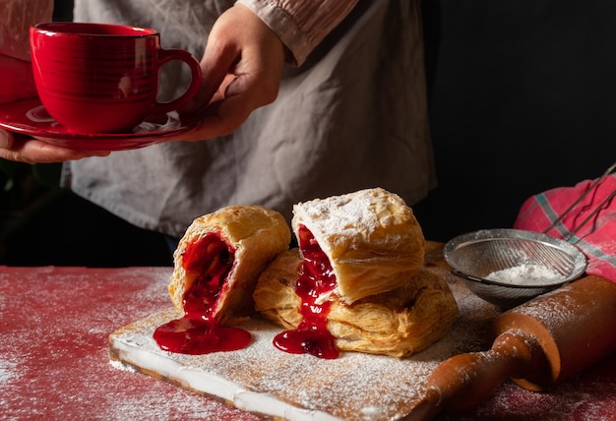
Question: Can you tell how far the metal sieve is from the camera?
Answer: 31.2 inches

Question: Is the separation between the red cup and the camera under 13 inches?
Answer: No

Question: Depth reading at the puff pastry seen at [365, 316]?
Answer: 26.7 inches

